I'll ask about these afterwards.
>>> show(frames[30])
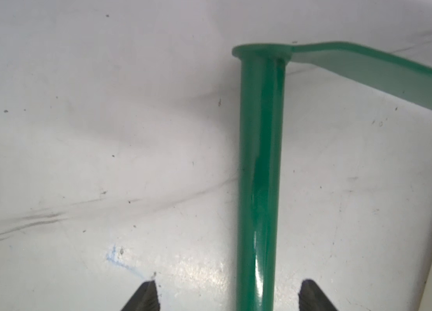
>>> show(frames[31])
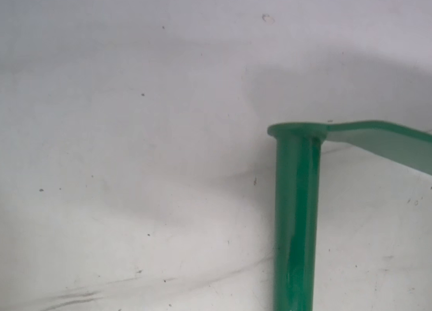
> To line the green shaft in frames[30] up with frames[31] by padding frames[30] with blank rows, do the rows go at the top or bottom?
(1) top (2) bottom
1
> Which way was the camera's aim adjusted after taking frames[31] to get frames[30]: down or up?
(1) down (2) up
1
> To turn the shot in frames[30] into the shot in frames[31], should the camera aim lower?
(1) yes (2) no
2
